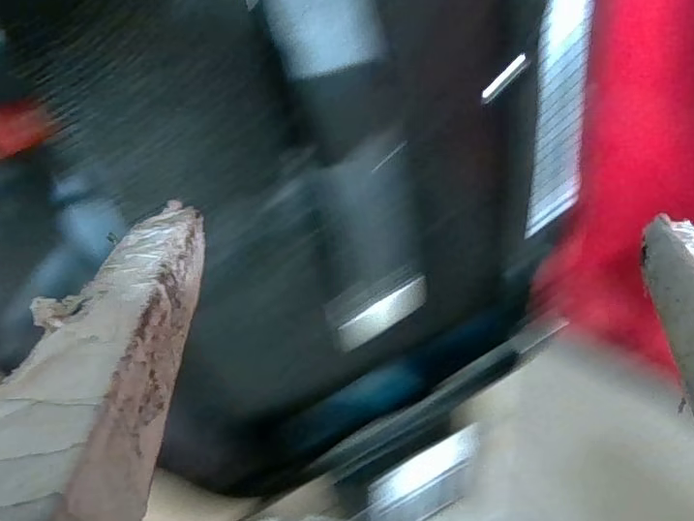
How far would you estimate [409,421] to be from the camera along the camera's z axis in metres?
0.308

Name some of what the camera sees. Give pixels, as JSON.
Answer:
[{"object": "strip handle", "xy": [323, 39]}]

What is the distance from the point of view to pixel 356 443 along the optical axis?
0.303m

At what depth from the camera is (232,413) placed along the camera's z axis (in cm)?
26.4

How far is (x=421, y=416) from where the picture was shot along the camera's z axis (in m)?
0.309
